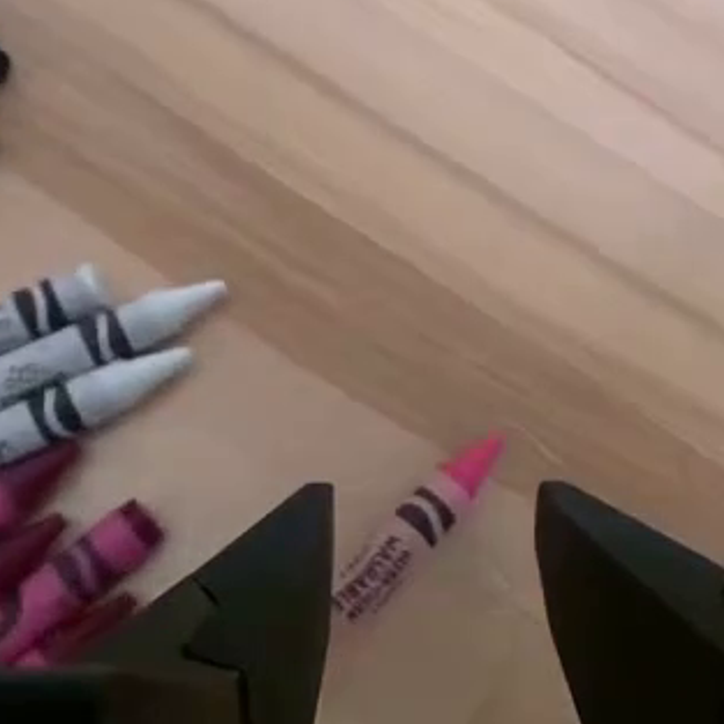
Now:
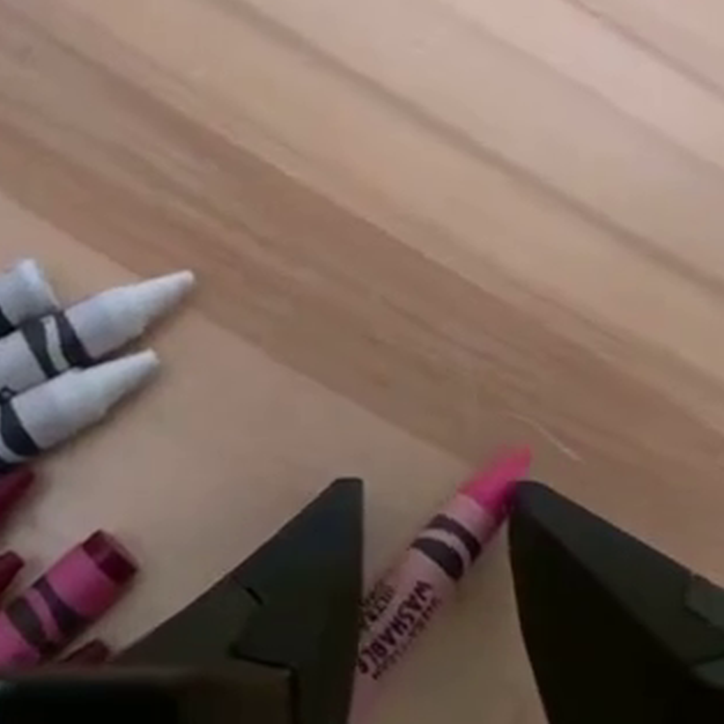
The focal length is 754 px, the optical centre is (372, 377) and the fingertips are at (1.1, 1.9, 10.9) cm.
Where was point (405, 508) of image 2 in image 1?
[396, 492]
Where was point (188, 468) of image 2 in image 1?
[211, 450]
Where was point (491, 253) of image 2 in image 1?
[494, 280]
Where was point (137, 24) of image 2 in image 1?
[189, 68]
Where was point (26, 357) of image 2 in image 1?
[79, 347]
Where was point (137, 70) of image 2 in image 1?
[187, 107]
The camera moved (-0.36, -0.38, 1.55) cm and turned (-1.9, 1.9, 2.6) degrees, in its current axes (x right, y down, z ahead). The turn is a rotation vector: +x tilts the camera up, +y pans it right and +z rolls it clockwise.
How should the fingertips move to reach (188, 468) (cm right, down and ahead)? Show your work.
Same point in image 1: (211, 450)
Lens distortion: small
Without the rotation = (211, 450) rotated by (1.9, -1.9, -2.6) degrees = (188, 433)
Shift in y = 433 - 468 = -35 px
Pixels from centre = 433 - 377 = 56 px
Depth = (focal length · move down - pixels from centre · move ahead) / shift = (754 · (-0.38) - 56 · 1.55) / (-35) = (-286.52 - 86.8) / (-35) = -373.32 / (-35) = 10.7 cm
Right of the camera = (x - centre x) · depth / focal length = (188 - 372) · 10.7 / 754 = -2.6 cm
Down from the camera = (y - centre y) · depth / focal length = (468 - 377) · 10.7 / 754 = 1.3 cm
Offset = (right, down, depth) - fingertips = (-2.6, 1.3, 10.7) - (1.1, 1.9, 10.9) = (-3.7, -0.6, -0.2) cm
Between the fingers? maybe
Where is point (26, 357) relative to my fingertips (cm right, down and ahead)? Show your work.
Same point in image 1: (79, 347)
Lens distortion: small
Without the rotation = (79, 347) rotated by (1.9, -1.9, -2.6) degrees = (48, 335)
Shift in x = 48 - 26 = 22 px
Pixels from centre = 48 - 372 = -324 px
Depth = (focal length · move right - pixels from centre · move ahead) / shift = (754 · (-0.36) - (-324) · 1.55) / 22 = (-271.44 - (-502.2)) / 22 = 230.76 / 22 = 10.5 cm
Right of the camera = (x - centre x) · depth / focal length = (26 - 372) · 10.5 / 754 = -4.8 cm
Down from the camera = (y - centre y) · depth / focal length = (357 - 377) · 10.5 / 754 = -0.3 cm
Offset = (right, down, depth) - fingertips = (-4.8, -0.3, 10.5) - (1.1, 1.9, 10.9) = (-5.9, -2.2, -0.4) cm
Between the fingers? no
